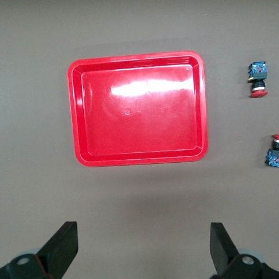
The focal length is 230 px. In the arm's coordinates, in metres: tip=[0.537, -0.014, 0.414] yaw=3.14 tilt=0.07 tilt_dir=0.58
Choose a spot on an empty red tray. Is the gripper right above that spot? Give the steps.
Empty red tray: pixel (139, 107)
Where the gripper would land: (164, 145)
Offset right in the image ≈ -0.059 m
Offset up in the image ≈ 0.098 m
Image right, in the arm's axes = (cos(yaw), sin(yaw)) = (cos(3.14), sin(3.14)) = (-1.000, 0.002)
Image up, in the arm's axes = (-sin(yaw), cos(yaw)) = (-0.002, -1.000)
Move = offset right × image right + offset up × image up = -0.059 × (-1.000, 0.002) + 0.098 × (-0.002, -1.000) = (0.059, -0.098) m
Goal = tip + move = (0.537, -0.014) + (0.059, -0.098) = (0.596, -0.112) m
Length of the move = √(0.059² + (-0.098)²) = 0.114 m
Lined up (within 0.02 m)? 0.114 ≥ 0.02, so no
